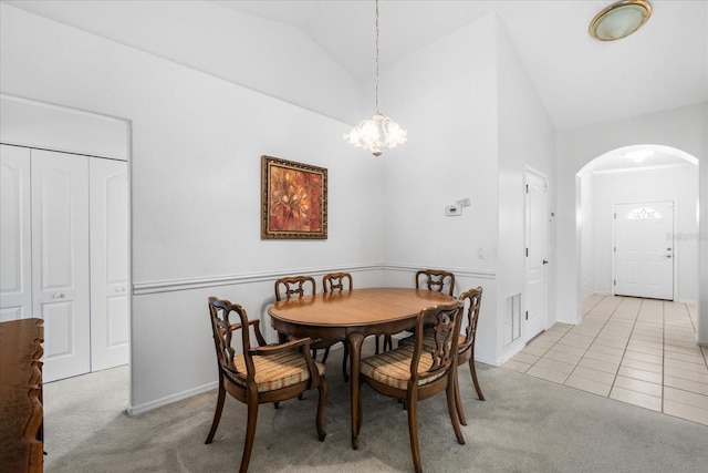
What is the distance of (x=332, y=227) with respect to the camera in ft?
12.3

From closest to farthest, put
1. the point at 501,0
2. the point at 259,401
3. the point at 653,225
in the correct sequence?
the point at 259,401 < the point at 501,0 < the point at 653,225

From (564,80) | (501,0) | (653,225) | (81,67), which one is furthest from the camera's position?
(653,225)

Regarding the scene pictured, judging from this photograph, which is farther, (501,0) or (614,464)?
(501,0)

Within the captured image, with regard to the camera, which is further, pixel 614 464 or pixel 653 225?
pixel 653 225

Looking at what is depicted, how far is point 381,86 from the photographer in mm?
4113

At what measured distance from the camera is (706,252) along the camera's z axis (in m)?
3.62

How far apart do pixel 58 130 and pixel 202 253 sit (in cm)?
183

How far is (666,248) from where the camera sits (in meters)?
6.18

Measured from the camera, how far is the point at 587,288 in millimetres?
6816

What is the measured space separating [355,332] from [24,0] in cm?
295

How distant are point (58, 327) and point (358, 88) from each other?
165 inches

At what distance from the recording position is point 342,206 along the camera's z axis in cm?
386

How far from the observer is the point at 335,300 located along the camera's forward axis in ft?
8.70

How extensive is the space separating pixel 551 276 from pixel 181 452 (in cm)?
481

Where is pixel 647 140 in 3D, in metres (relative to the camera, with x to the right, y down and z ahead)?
(3.79, -1.24, 4.06)

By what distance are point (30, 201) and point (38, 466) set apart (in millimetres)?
3106

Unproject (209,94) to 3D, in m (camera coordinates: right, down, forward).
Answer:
(-1.25, -1.22, 2.72)

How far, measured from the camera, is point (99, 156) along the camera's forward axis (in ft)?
10.2

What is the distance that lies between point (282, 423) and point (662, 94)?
5292mm

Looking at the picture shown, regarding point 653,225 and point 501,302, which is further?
point 653,225

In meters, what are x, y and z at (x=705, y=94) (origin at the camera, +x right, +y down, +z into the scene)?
(4.02, -1.62, 3.60)

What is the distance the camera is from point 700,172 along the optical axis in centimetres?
370
